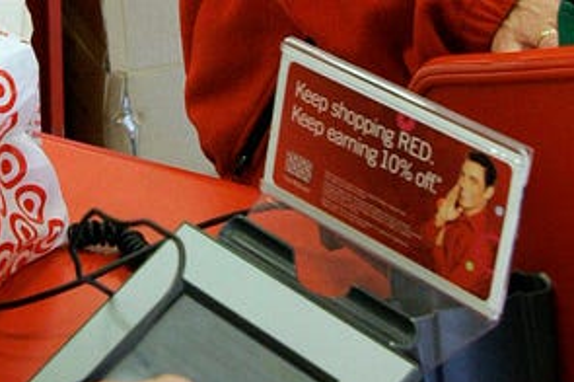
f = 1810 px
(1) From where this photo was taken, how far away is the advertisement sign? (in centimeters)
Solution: 108.6 cm
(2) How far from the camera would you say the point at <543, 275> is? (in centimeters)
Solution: 120.3 cm
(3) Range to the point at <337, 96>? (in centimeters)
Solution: 111.5 cm
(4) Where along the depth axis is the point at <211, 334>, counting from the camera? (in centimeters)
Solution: 107.9 cm
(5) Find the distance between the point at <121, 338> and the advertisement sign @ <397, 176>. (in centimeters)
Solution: 19.3 cm
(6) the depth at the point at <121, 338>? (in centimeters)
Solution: 110.9 cm
